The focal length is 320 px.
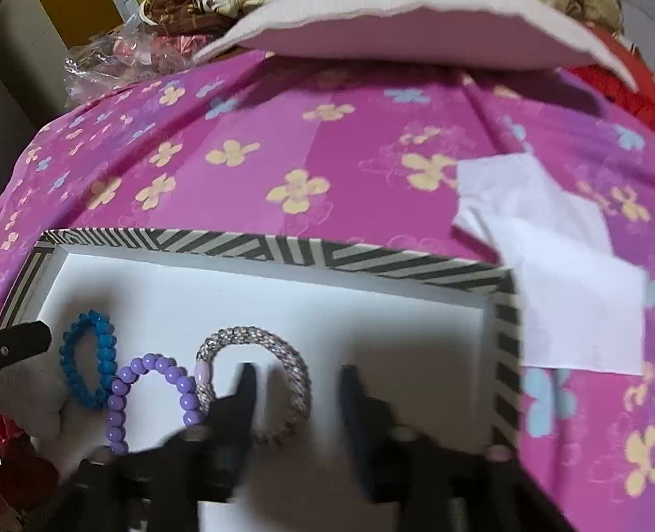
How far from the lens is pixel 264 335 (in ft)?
0.49

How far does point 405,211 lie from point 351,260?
0.07m

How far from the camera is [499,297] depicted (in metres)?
0.12

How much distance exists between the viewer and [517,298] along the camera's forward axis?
0.351ft

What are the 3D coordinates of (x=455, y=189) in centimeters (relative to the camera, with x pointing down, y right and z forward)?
(-5.2, 8.6, 19.3)

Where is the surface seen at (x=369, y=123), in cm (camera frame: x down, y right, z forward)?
(-12.0, 3.8, 24.6)

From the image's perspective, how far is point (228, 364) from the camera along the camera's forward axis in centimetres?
14.5

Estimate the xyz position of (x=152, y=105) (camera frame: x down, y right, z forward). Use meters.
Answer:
(-0.246, -0.249, 0.370)

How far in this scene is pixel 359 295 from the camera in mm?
155

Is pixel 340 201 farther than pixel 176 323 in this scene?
Yes

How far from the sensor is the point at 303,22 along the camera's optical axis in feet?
0.66

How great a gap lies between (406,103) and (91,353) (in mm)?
325

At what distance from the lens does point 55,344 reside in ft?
0.54

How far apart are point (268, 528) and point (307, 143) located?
0.25 meters

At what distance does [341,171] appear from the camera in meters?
0.21

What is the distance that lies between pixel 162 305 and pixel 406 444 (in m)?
0.16

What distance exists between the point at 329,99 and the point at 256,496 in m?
0.32

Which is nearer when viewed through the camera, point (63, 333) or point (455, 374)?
point (455, 374)

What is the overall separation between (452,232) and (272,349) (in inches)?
4.73

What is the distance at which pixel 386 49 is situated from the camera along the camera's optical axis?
0.25m

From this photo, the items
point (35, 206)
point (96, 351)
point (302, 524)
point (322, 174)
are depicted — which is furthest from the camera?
point (35, 206)

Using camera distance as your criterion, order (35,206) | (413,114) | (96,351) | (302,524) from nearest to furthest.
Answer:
(302,524) → (96,351) → (413,114) → (35,206)

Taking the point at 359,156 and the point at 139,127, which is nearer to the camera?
the point at 359,156
